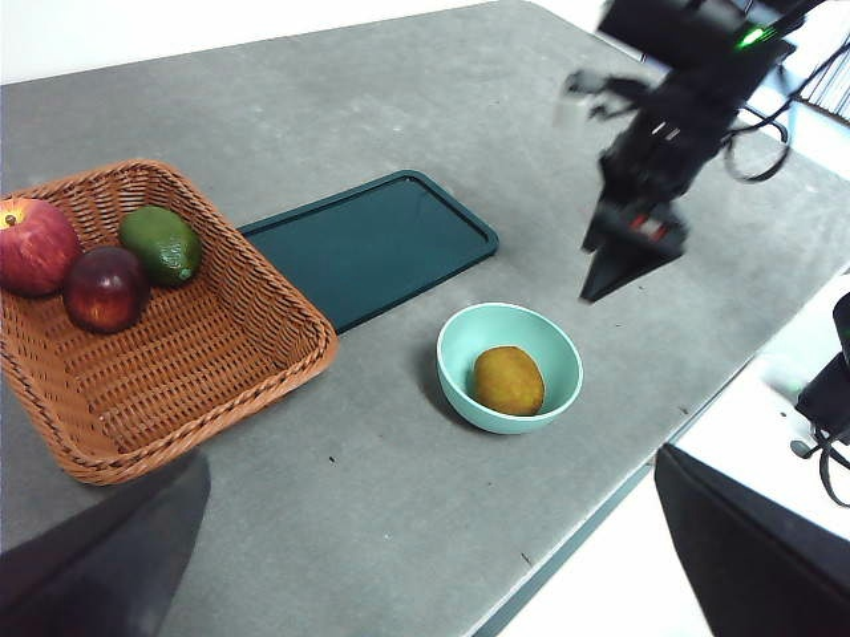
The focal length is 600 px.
**Keeping the bowl located at (458, 378) where it is, which way must the dark purple fruit located at (105, 284) be moved to reach it, right or left?**
right

**Left or right in the image: which way should the green fruit located at (164, 242) be moved to line up with the gripper?**
right

**Reply with right or left: which side of the bowl located at (458, 378) is the brown wicker basket located at (201, 360) on in the image?**
left

**Relative to where the brown wicker basket located at (201, 360) is in the frame, is the green fruit located at (164, 242) up or down?**
up

**Looking at the picture, is the bowl located at (458, 378) down or up from the green fruit located at (164, 242)? Just say which.**
down

